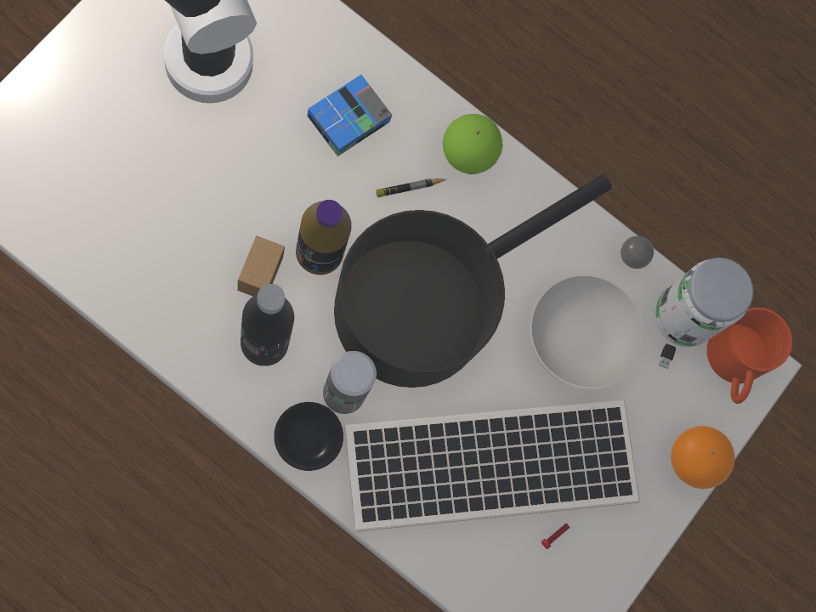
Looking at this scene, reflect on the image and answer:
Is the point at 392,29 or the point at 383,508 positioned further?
the point at 392,29

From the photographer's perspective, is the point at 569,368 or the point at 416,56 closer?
the point at 569,368

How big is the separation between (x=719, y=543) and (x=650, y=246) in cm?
107.3

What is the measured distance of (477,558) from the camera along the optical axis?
5.592 ft

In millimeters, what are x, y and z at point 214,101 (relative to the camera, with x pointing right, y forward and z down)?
(-249, 1793, -264)

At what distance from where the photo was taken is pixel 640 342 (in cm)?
175.7

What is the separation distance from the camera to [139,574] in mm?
2523

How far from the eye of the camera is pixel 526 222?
1.689 m

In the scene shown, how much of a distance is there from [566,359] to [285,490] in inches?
37.99

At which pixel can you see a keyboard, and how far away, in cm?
(490, 465), 171.7 cm

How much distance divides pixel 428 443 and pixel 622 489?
0.818 ft

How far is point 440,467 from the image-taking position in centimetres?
171.1

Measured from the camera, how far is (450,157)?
5.837 feet

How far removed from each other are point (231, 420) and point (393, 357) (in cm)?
21.6

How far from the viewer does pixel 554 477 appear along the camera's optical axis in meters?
1.724

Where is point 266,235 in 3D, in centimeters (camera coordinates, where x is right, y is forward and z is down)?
(-18.0, 176.8, -9.0)

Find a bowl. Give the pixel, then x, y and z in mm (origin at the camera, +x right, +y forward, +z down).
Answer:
[308, 436], at (-122, 1709, 160)

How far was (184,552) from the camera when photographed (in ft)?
8.344
